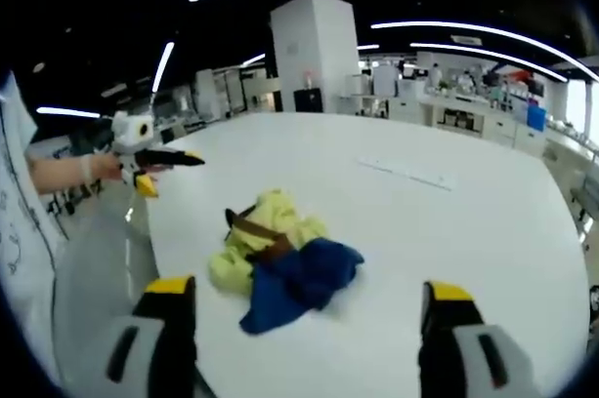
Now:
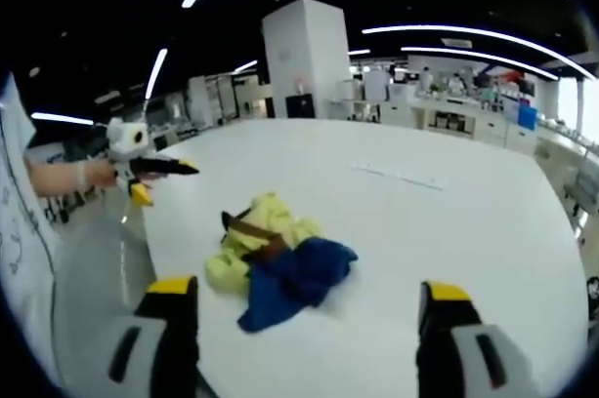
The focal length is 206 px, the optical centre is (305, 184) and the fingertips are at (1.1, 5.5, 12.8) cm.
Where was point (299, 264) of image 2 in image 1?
[305, 265]
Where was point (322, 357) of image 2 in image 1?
[325, 361]
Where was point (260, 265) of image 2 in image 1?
[264, 266]
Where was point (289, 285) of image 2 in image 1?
[294, 286]
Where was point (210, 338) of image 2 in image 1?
[211, 338]
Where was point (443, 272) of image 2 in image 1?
[448, 274]
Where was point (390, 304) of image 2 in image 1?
[395, 308]
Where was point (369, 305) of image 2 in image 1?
[374, 309]
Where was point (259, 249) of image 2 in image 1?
[263, 249]
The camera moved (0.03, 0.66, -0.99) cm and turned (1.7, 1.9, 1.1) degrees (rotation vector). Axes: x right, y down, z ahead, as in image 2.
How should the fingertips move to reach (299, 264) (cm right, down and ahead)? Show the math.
In image 1: (305, 265)
Lens distortion: small
Corrected for the turn = (305, 265) rotated by (-1.7, -1.9, -1.1) degrees = (300, 272)
Parallax in y = 272 - 264 = 8 px, too small to triangulate
Depth by eye ≈ 25.0 cm
Right of the camera ≈ -0.8 cm
Down from the camera ≈ 10.3 cm
From the fingertips = (right, down, depth) - fingertips = (-0.8, 10.3, 25.0) - (1.1, 5.5, 12.8) = (-1.9, 4.8, 12.2) cm
Would the fingertips close on that exact spot? no
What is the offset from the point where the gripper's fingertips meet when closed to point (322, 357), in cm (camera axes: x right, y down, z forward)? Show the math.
In image 1: (325, 361)
Lens distortion: too large to triangulate
Depth by eye ≈ 16.4 cm
Right of the camera ≈ 1.9 cm
Down from the camera ≈ 18.9 cm
From the fingertips = (right, down, depth) - fingertips = (1.9, 18.9, 16.4) - (1.1, 5.5, 12.8) = (0.8, 13.4, 3.6) cm
Would the fingertips close on that exact spot? no
